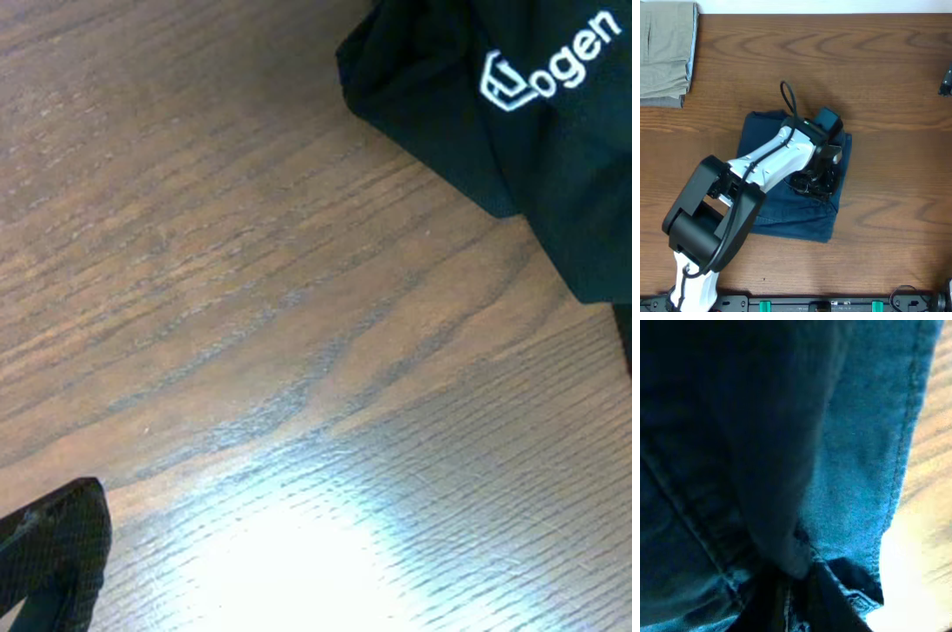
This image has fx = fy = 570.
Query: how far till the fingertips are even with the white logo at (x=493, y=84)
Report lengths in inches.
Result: 5.7
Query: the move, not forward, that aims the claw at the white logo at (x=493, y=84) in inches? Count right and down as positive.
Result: 1.5, -2.4
